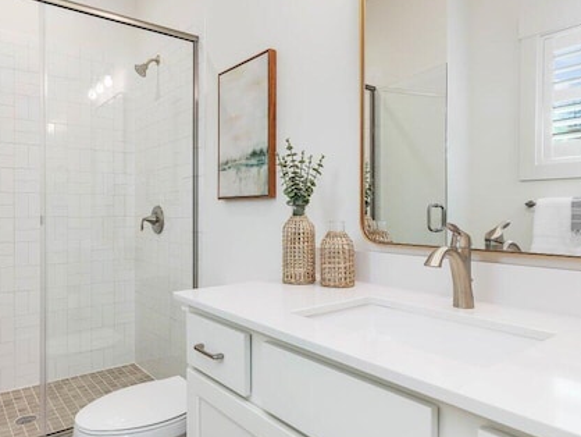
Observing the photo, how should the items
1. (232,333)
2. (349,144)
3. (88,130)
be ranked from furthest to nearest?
(88,130) → (349,144) → (232,333)

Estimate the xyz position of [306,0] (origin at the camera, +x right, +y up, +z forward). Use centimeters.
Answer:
(5, 81, 160)

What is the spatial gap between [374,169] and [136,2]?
96.7 inches

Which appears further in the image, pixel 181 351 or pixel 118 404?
pixel 181 351

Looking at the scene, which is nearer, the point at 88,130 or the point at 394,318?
the point at 394,318

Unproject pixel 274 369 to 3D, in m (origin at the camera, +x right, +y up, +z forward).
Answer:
(-0.04, -0.32, 0.93)

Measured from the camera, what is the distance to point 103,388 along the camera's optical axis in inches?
84.1

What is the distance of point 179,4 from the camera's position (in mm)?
2410

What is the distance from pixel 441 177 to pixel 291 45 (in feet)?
2.70

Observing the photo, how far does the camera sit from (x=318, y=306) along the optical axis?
1102mm

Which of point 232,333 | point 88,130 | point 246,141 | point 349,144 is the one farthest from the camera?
point 88,130

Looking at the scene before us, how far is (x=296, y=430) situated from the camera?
885 millimetres

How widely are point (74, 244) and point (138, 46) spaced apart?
42.9 inches

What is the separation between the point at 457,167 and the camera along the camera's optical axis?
3.91 feet

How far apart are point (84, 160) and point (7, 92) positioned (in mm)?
656

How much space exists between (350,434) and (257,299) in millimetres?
481

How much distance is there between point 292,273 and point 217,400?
1.54 ft

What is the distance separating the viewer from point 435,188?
124 centimetres

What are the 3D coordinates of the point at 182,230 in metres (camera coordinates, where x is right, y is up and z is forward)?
(-0.58, -0.06, 2.28)

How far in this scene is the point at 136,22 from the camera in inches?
82.3

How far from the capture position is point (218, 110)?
2.06 meters

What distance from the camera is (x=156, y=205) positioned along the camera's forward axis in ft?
7.62

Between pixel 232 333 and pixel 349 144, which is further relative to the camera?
pixel 349 144
